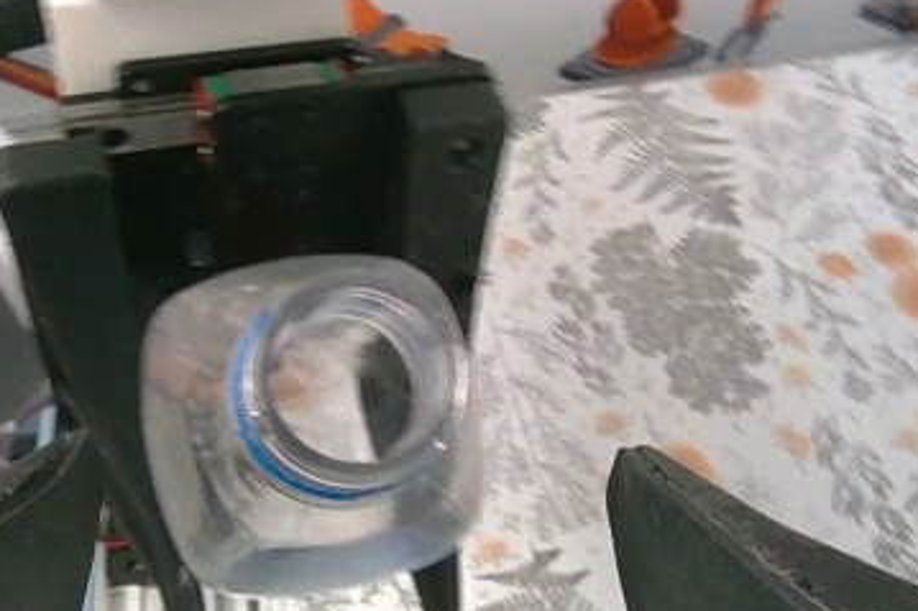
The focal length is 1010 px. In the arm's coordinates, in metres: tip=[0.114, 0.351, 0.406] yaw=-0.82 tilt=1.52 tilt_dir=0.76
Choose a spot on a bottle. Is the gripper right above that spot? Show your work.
Bottle: at (272, 361)
Going straight down, the gripper lands at: (353, 462)
Gap right in the image ≈ -0.009 m
Gap up in the image ≈ 0.003 m
Image right, in the arm's axes = (cos(yaw), sin(yaw)) = (cos(-0.82), sin(-0.82)) = (0.682, -0.731)
Image up, in the arm's axes = (-sin(yaw), cos(yaw)) = (0.731, 0.682)
Move = gap right · image right + gap up · image up = -0.009 · (0.682, -0.731) + 0.003 · (0.731, 0.682) = (-0.004, 0.009) m
Goal = tip + move = (0.114, 0.351) + (-0.004, 0.009) = (0.110, 0.360) m
Length of the move = √((-0.004)² + 0.009²) = 0.010 m
Lined up (within 0.02 m)? 0.010 < 0.02, so yes
